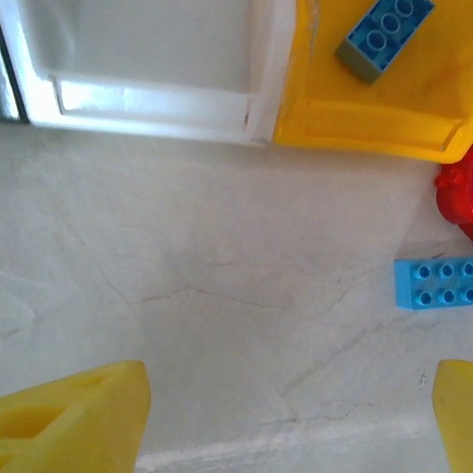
Horizontal side of the fingertips where the white container at (157, 60) appears: left
As viewed by the camera, the gripper fingers sit, relative to the small blue lego at (441, 282), on the left.
Toward the small blue lego at (441, 282), the white container at (157, 60) must move in the image in this vertical direction: down.
